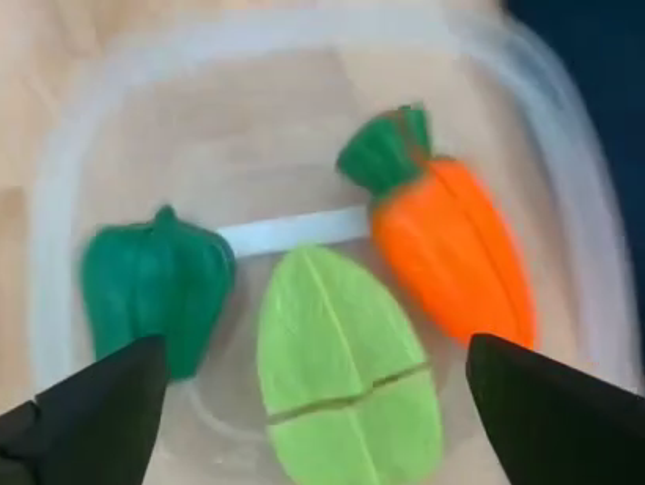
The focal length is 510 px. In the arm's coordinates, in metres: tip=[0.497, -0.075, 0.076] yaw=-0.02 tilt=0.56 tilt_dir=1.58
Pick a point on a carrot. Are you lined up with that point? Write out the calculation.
Carrot: at (438, 229)
Spot straight below the gripper: (315, 366)
Offset right in the image ~ 0.036 m
Offset up in the image ~ 0.039 m
Image right, in the arm's axes = (cos(yaw), sin(yaw)) = (cos(-0.02), sin(-0.02)) = (1.000, -0.020)
Image up, in the arm's axes = (-sin(yaw), cos(yaw)) = (0.020, 1.000)
Move = offset right * image right + offset up * image up = 0.036 * (1.000, -0.020) + 0.039 * (0.020, 1.000) = (0.037, 0.038) m
New position = tip + move = (0.497, -0.075) + (0.037, 0.038) = (0.534, -0.037) m
Length of the move = sqrt(0.037**2 + 0.038**2) = 0.053 m
Lined up (within 0.02 m)? 0.053 >= 0.02, so no
